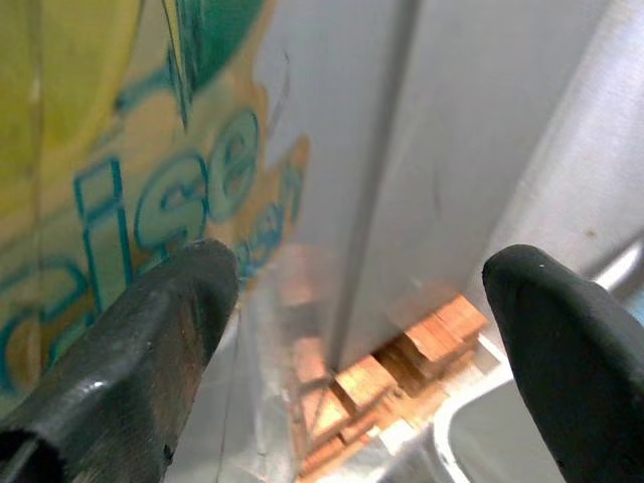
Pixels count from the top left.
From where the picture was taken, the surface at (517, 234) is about 0.747 meters away.
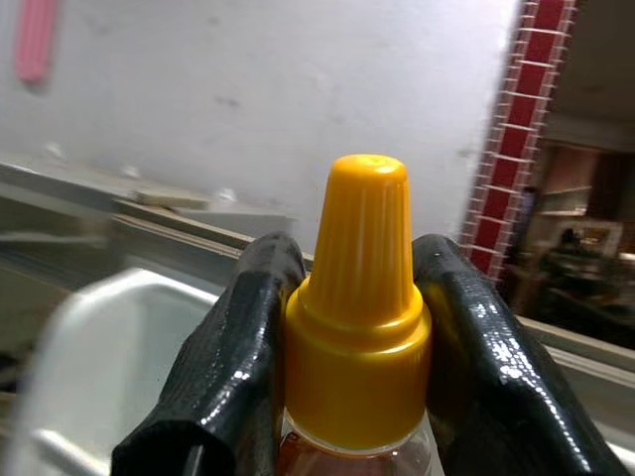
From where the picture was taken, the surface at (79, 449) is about 0.233 meters away.
